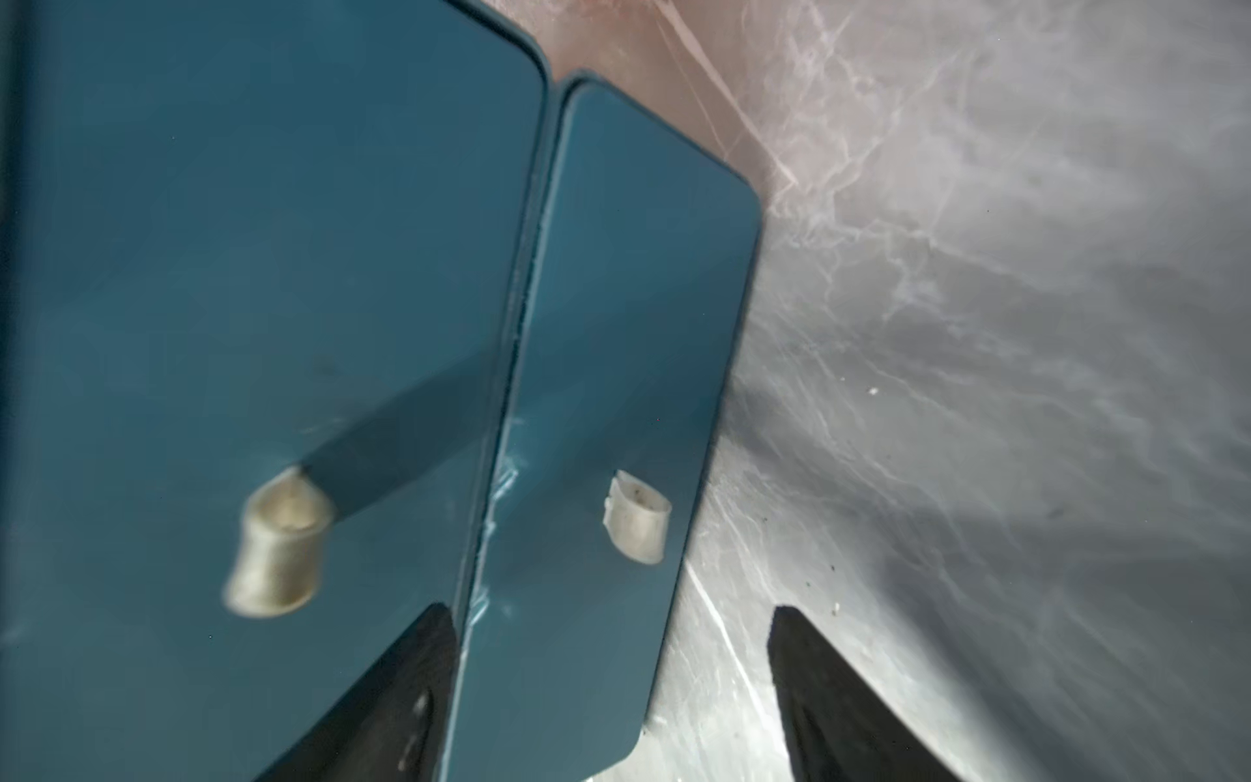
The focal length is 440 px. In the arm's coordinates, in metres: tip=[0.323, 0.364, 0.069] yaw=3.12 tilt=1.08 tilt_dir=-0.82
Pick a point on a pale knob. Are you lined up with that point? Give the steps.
Pale knob: at (636, 517)
Where the gripper would land if lowered straight down: (765, 597)
Offset right in the image ≈ -0.003 m
Offset up in the image ≈ 0.022 m
Image right, in the arm's axes = (cos(yaw), sin(yaw)) = (cos(3.12), sin(3.12)) = (-1.000, 0.022)
Image up, in the arm's axes = (-sin(yaw), cos(yaw)) = (-0.022, -1.000)
Move = offset right × image right + offset up × image up = -0.003 × (-1.000, 0.022) + 0.022 × (-0.022, -1.000) = (0.003, -0.022) m
New position = tip + move = (0.323, 0.364) + (0.003, -0.022) = (0.326, 0.342) m
Distance to move = √(0.003² + (-0.022)²) = 0.022 m
Lined up (within 0.02 m)? 0.022 ≥ 0.02, so no
